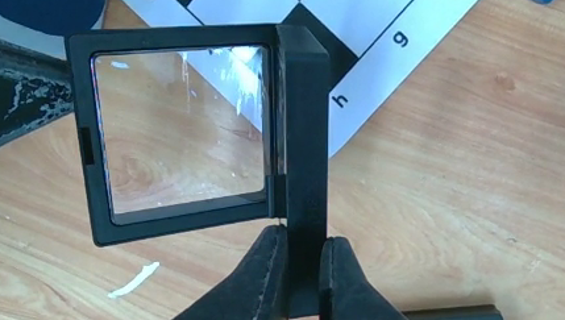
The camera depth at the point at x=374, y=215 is 26.0cm.
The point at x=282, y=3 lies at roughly 25.3cm from the camera.
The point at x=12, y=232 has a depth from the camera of 29.8cm.
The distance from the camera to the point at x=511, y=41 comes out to 23.8cm.
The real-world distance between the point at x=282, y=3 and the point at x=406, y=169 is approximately 9.3cm.
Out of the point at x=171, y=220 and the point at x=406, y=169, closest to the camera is the point at x=171, y=220.
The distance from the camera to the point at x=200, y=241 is 27.9cm.
